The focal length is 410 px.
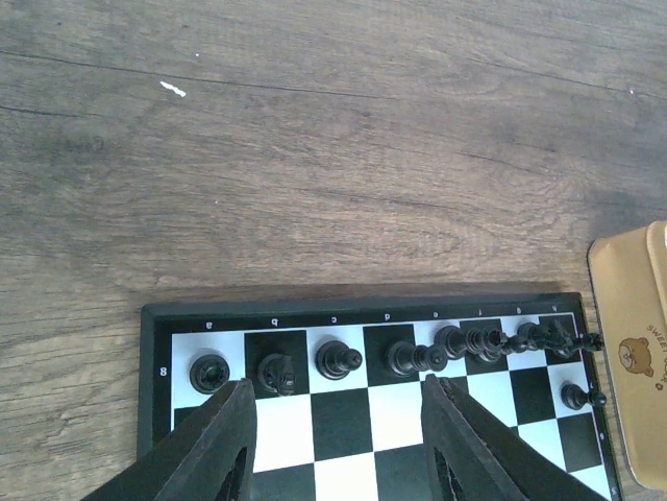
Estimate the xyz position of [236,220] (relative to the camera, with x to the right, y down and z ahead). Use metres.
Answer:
(-0.057, -0.019, 0.229)

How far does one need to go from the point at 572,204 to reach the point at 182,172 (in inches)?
11.70

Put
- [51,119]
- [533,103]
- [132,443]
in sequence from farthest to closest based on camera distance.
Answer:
[533,103] → [51,119] → [132,443]

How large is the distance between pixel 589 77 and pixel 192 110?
36.5 centimetres

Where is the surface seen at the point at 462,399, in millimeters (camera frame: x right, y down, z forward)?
(24, 28, 78)

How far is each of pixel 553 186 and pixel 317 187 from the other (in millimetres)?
203

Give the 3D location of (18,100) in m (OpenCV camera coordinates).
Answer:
(-0.162, -0.077, 0.204)

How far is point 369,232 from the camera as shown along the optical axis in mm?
257

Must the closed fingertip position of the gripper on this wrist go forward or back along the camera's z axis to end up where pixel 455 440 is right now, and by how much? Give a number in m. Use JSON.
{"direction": "back", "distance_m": 0.022}

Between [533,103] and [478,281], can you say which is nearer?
[478,281]

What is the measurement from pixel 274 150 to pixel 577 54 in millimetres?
328

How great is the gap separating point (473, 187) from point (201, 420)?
0.882ft

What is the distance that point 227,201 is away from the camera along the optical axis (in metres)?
0.230

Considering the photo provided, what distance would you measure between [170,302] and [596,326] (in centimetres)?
30.0

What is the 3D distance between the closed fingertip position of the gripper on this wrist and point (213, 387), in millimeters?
111

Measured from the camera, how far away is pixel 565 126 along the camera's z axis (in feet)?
1.156

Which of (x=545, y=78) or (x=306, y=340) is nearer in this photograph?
(x=306, y=340)

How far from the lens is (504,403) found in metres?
0.242

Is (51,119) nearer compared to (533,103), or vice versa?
(51,119)

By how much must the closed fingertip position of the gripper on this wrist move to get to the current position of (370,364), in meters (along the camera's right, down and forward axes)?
(0.017, 0.025, 0.124)

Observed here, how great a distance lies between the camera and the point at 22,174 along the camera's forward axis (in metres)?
0.197

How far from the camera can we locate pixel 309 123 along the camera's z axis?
26.1 centimetres

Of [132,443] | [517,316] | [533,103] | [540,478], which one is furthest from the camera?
[533,103]

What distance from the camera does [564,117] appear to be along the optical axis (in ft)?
1.163

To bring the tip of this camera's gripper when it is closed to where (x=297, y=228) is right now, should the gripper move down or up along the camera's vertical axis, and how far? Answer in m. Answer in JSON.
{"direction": "up", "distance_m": 0.050}

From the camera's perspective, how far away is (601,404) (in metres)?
0.241

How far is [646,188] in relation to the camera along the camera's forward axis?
0.371 metres
